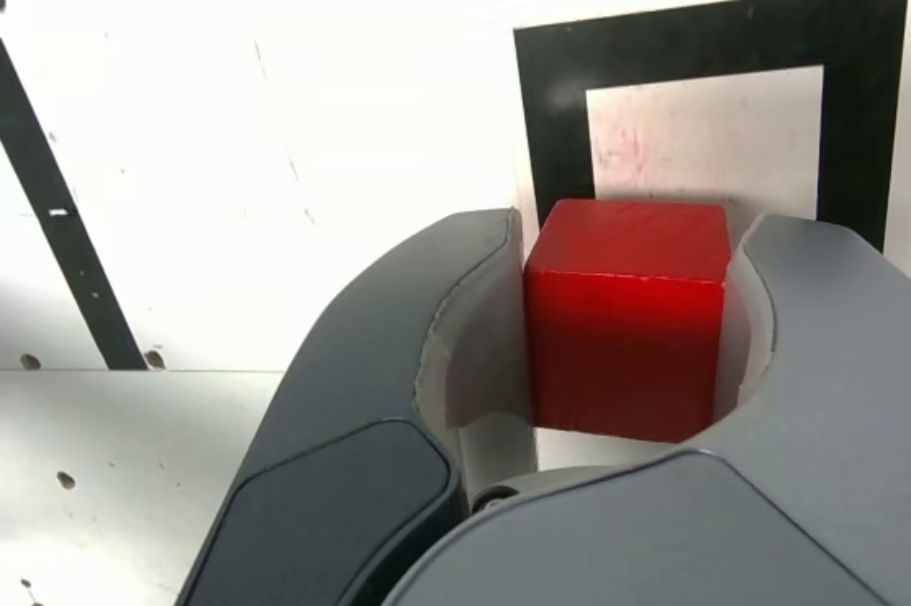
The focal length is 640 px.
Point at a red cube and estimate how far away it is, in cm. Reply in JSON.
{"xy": [649, 305], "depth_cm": 11.9}
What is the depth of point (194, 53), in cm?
19.6
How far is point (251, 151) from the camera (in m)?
0.206
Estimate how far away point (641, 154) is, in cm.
18.1
